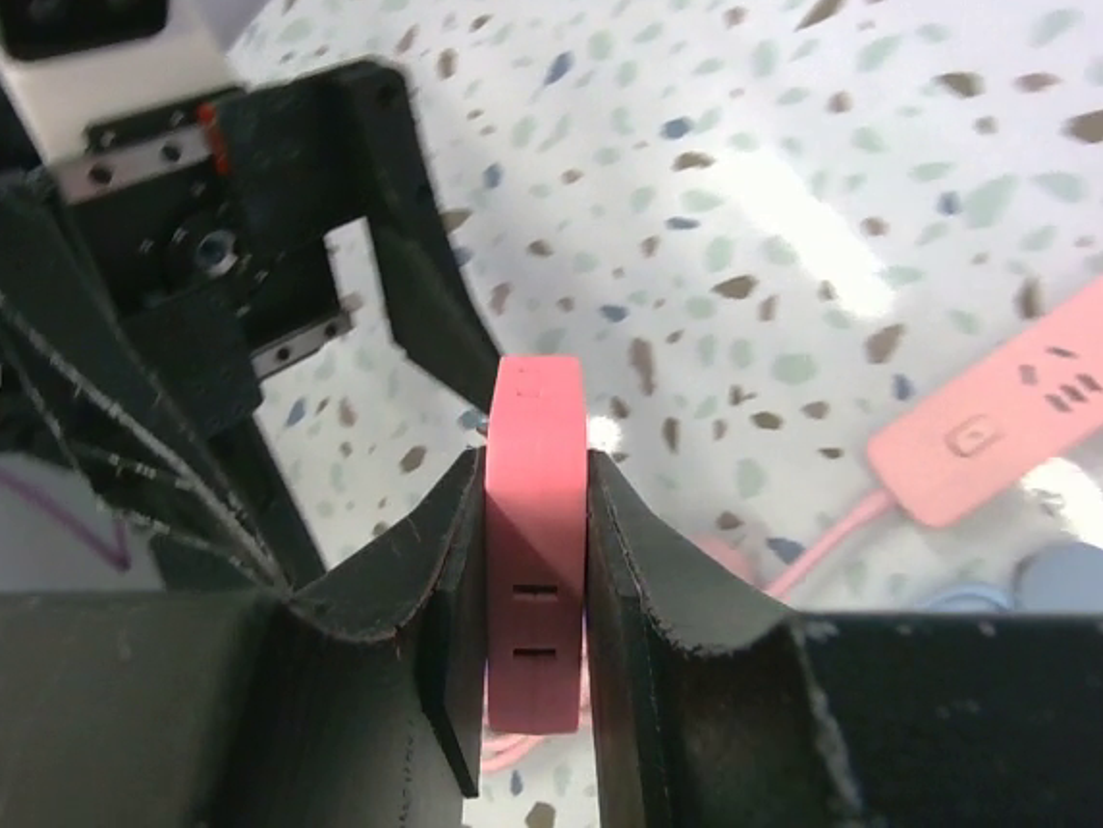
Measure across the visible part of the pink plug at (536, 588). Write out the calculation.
True span ≈ 6.9 cm
Edges: (536, 358), (536, 734)
Span in pixels = 734 - 358 = 376 px
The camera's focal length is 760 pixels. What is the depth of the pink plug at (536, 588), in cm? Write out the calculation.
Depth = focal length * true span / span in pixels = 760 * 6.9 / 376 = 13.9 cm
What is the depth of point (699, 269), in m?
0.39
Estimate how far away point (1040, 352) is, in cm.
28.7
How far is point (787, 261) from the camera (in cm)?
36.7
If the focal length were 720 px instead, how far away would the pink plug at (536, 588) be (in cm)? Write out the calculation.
Depth = focal length * true span / span in pixels = 720 * 6.9 / 376 = 13.2 cm
